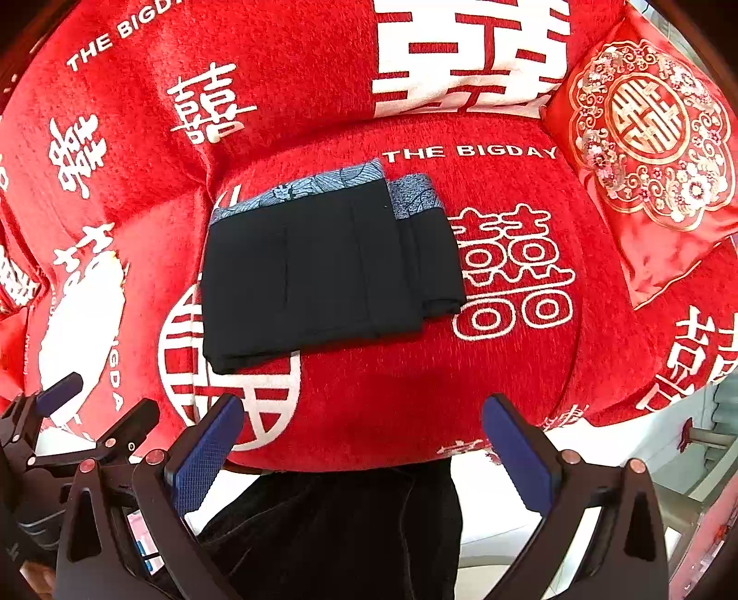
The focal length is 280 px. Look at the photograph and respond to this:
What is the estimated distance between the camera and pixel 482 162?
0.37 m

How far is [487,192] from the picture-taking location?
0.36 m

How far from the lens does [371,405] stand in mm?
322

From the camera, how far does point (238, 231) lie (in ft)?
1.06

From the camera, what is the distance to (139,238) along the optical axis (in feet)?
1.53

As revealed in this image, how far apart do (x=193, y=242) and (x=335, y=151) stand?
30.4 centimetres

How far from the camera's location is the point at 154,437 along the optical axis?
0.35 meters

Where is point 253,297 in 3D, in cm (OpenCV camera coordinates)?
(-12.3, -1.8, 30.4)

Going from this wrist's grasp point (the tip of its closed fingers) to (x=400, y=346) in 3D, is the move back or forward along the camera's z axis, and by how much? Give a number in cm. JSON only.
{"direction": "forward", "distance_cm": 19.6}

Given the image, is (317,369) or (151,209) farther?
(151,209)

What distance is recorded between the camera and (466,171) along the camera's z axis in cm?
37.1

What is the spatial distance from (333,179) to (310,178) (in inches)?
1.16

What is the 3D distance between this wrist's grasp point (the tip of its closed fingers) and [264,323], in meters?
0.20

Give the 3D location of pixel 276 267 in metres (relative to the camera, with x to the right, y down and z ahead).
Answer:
(-0.097, -0.050, 0.304)

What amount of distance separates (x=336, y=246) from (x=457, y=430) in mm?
261

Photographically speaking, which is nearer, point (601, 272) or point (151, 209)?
point (601, 272)

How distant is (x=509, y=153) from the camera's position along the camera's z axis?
1.223ft

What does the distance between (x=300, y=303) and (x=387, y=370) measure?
4.87 inches

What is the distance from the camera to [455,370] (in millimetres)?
313

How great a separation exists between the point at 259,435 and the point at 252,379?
0.08 metres

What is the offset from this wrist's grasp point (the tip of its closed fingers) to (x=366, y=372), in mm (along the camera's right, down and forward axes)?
(2, 32, 196)

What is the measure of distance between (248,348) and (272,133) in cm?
35.9

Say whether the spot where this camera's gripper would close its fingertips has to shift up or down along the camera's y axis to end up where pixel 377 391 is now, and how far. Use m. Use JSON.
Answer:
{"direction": "down", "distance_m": 0.055}

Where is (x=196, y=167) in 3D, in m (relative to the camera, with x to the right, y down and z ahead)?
(-0.331, -0.288, 0.440)

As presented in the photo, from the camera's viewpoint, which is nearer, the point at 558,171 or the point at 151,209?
the point at 558,171
